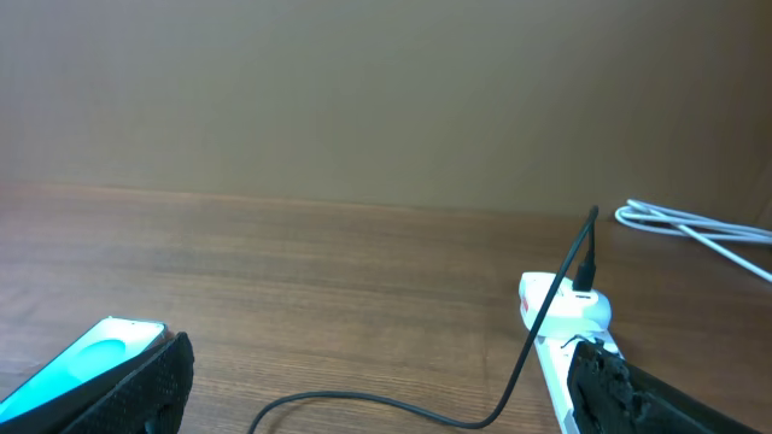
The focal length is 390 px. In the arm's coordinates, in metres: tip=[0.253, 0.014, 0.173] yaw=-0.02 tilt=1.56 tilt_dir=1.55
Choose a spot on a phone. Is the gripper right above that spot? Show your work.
Phone: at (118, 338)
Where the gripper would land: below the picture
Gap right in the picture ≈ -0.227 m
Gap up in the picture ≈ 0.192 m
Picture right, in the arm's axes = (cos(yaw), sin(yaw)) = (cos(-0.02), sin(-0.02)) = (1.000, -0.020)
Picture up, in the arm's axes = (-sin(yaw), cos(yaw)) = (0.020, 1.000)
Move = gap right · picture right + gap up · picture up = -0.227 · (1.000, -0.020) + 0.192 · (0.020, 1.000) = (-0.223, 0.197) m
Goal = tip + move = (0.253, 0.014) + (-0.223, 0.197) = (0.030, 0.211) m
Length of the move = √((-0.223)² + 0.197²) = 0.298 m
Lined up (within 0.02 m)? 0.298 ≥ 0.02, so no
